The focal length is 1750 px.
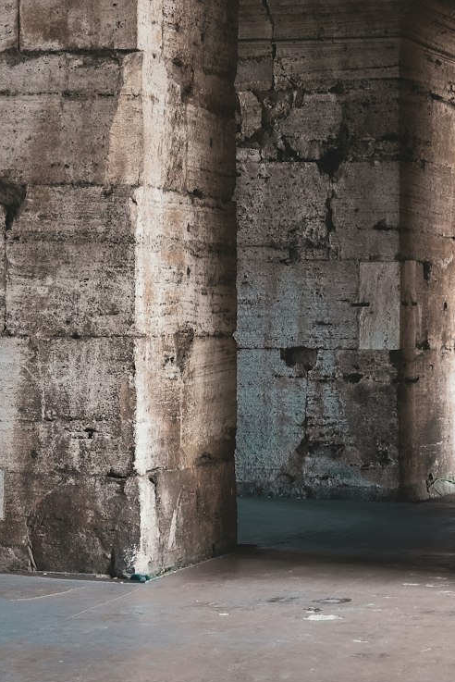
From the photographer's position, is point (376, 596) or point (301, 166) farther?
point (301, 166)

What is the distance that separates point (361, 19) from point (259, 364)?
2.02 meters

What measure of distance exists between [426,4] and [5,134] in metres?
3.41

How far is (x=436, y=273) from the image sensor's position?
10104mm

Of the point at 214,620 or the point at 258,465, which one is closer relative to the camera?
the point at 214,620

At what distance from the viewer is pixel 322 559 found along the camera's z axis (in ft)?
24.3

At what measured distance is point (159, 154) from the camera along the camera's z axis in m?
7.00

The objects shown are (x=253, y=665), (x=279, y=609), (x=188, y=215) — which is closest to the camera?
(x=253, y=665)

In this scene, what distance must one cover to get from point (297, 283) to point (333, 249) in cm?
28

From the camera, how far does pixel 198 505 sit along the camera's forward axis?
7327 millimetres

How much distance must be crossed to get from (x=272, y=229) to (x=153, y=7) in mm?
3122

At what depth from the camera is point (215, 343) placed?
7.52 m

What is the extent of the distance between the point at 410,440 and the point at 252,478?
919 millimetres

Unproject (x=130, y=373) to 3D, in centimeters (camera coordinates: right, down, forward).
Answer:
(-38, 13, 682)

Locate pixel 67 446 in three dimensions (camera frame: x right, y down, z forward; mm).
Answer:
(-631, 413, 6906)

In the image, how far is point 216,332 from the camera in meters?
7.53

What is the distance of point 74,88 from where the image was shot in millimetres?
6901

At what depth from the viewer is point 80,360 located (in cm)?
690

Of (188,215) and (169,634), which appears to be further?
(188,215)

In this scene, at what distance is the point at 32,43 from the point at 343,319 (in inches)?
130

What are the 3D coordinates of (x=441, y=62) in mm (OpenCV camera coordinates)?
(1257, -1632, 10158)

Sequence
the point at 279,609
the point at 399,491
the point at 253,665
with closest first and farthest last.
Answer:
the point at 253,665, the point at 279,609, the point at 399,491

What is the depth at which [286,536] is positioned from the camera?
8.22m
